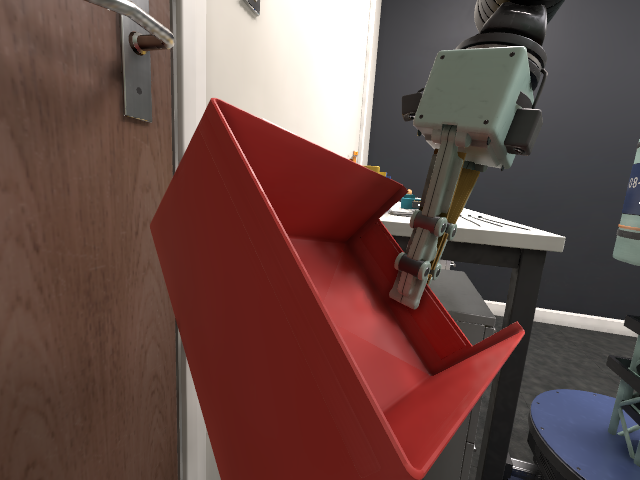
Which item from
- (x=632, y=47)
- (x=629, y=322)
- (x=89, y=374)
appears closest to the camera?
(x=89, y=374)

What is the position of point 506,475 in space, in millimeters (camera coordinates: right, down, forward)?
(576, 727, 947)

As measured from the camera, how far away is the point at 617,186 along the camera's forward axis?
1.99m

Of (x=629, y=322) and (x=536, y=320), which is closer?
(x=629, y=322)

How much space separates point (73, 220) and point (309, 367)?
0.35m

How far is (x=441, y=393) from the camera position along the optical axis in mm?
195

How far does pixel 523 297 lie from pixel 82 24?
76.6 cm

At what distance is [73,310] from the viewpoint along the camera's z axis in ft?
1.14

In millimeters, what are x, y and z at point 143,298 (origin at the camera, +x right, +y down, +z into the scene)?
(-253, 84, 439)

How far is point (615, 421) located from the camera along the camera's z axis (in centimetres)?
81.0

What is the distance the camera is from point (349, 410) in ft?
0.34

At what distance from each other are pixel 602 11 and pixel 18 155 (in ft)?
9.49

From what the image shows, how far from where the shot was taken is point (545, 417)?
866 mm

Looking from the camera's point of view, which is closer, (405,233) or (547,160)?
(405,233)

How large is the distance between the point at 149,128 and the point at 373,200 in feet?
1.04

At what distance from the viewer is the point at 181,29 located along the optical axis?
0.44 metres

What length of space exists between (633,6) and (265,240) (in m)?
2.92

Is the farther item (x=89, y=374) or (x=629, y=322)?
(x=629, y=322)

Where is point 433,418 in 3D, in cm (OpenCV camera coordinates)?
(5.3, 8.3, 14.2)

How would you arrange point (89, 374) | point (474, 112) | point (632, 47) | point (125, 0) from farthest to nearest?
point (632, 47) → point (89, 374) → point (125, 0) → point (474, 112)

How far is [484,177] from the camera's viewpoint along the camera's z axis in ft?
7.20

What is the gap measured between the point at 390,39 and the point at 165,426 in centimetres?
258.8

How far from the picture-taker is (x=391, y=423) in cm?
18.8
